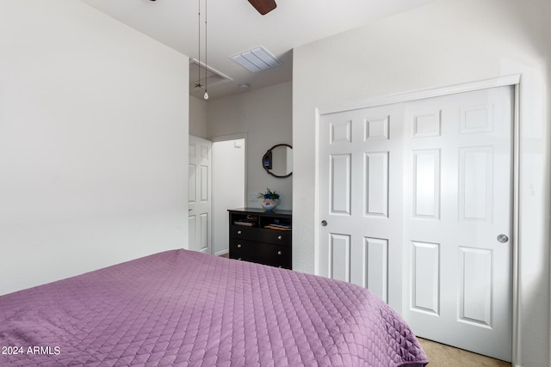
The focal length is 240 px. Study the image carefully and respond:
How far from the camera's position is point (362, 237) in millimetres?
2176

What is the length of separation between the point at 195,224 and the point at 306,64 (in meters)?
2.74

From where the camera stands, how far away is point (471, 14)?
5.84ft

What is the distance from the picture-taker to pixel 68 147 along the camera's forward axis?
1.82 metres

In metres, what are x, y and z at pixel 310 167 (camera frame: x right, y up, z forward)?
(0.34, 0.16, 2.41)

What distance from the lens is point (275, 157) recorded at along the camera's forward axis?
11.5 feet

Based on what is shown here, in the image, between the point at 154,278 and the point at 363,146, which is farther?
the point at 363,146

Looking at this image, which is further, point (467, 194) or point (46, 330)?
point (467, 194)

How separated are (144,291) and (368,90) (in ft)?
7.12

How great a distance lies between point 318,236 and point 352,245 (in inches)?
13.1

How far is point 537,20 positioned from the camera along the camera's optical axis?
159 cm

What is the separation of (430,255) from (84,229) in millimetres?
2743

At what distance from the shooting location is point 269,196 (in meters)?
3.29

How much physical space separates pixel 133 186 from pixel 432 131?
2.62 meters

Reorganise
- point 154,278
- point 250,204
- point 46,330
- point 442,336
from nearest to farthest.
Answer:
point 46,330, point 154,278, point 442,336, point 250,204

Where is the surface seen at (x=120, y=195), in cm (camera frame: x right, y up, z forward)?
(-137, -11, 215)

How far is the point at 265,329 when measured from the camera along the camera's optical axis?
0.84 metres

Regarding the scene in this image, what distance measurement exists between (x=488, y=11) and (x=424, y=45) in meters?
0.41

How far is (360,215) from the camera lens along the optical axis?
2.18 meters

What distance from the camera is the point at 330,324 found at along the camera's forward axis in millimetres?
874

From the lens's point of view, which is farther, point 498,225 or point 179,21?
point 179,21

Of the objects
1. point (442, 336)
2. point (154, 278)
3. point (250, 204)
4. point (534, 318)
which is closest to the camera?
point (154, 278)

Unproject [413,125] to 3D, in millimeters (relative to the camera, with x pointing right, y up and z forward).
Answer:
(1136, 474, 2004)
